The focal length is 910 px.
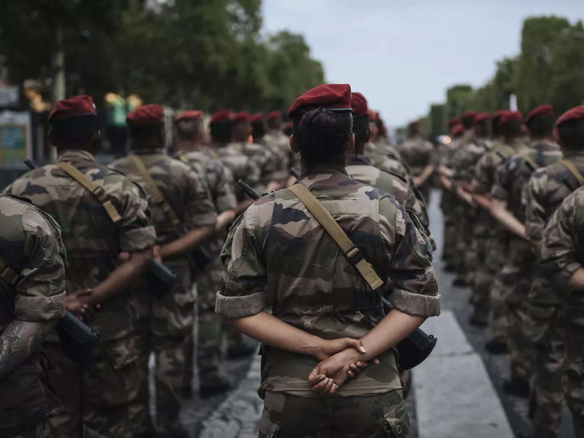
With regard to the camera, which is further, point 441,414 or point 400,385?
point 441,414

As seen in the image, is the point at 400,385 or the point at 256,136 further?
the point at 256,136

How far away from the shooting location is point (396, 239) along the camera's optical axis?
3530mm

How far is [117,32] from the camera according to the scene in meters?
30.3

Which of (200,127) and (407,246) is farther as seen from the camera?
(200,127)

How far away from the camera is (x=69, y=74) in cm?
4140

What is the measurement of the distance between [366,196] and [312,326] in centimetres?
55

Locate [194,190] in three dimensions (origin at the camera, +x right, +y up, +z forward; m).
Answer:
(-0.70, 0.20, 6.61)

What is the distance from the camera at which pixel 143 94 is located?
1619 inches

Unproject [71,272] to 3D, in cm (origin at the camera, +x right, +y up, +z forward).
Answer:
(-123, -30, 518)

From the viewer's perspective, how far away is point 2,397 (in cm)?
382

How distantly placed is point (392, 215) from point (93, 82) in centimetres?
3966

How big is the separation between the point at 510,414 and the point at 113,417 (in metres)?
3.43

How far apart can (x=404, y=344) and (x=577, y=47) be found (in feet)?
232

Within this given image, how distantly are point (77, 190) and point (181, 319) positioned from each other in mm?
1927

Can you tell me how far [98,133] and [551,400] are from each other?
11.5 feet

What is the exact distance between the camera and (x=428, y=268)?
141 inches

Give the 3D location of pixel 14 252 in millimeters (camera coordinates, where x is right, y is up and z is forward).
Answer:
(-1128, -139, 3784)

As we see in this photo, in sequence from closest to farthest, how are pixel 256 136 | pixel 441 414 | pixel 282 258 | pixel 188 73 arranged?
1. pixel 282 258
2. pixel 441 414
3. pixel 256 136
4. pixel 188 73

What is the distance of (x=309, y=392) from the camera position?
3465mm

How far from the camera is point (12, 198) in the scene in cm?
394

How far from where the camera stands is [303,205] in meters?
3.51

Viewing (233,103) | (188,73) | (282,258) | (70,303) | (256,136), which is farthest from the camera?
(233,103)
